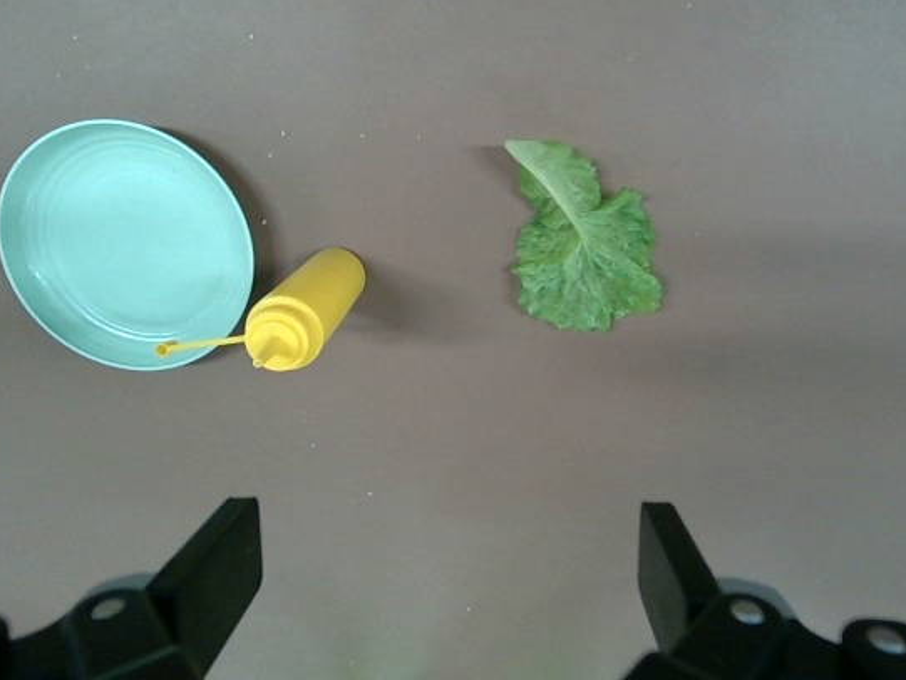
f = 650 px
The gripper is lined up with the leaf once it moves eighty-one millimetres to the right and forty-five millimetres up.
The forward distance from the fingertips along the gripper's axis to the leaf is three hundred forty-two millimetres.
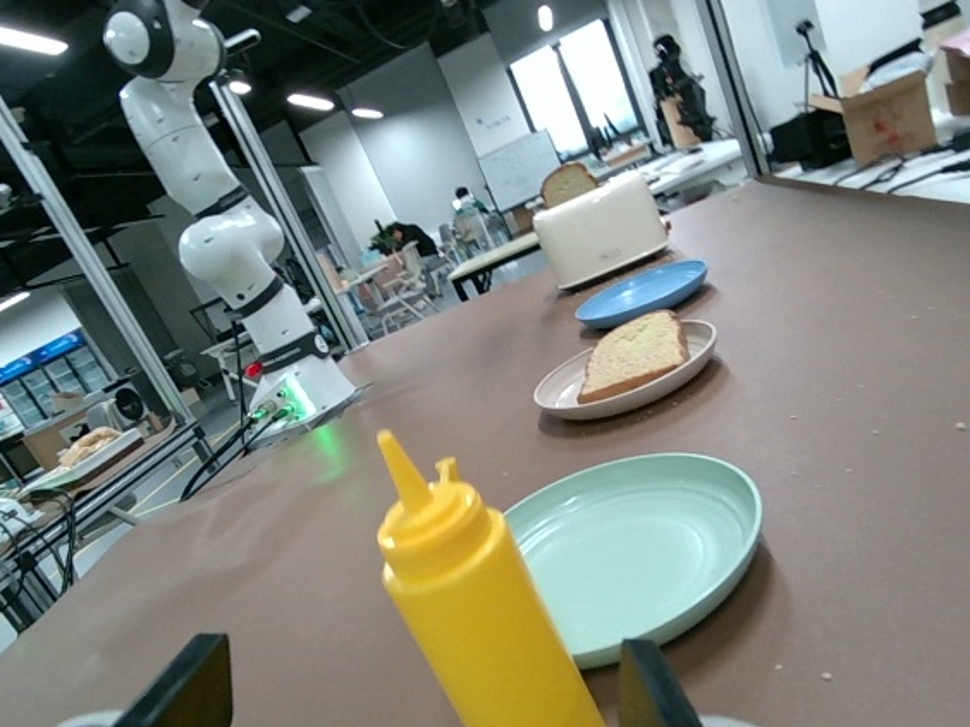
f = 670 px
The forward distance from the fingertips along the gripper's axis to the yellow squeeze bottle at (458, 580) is forty-nine millimetres.
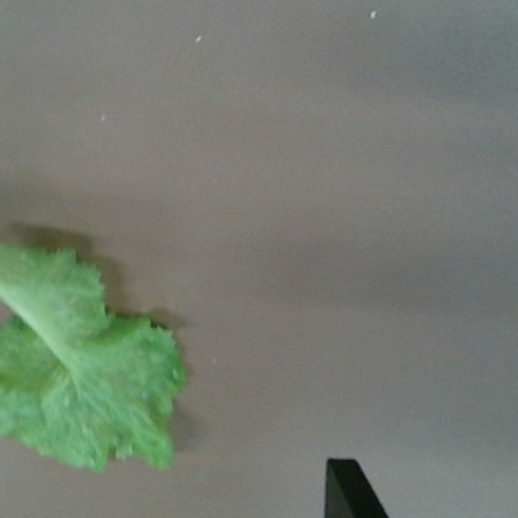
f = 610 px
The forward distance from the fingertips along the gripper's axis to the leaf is one hundred fifty-eight millimetres.
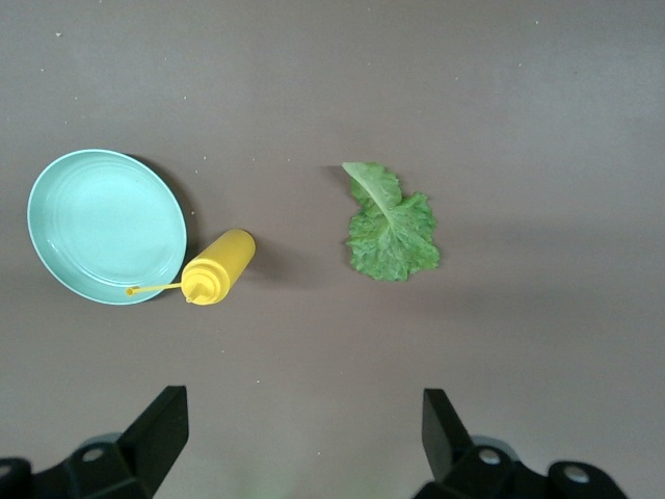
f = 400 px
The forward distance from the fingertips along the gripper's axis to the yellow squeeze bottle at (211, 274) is two hundred twenty-one millimetres.
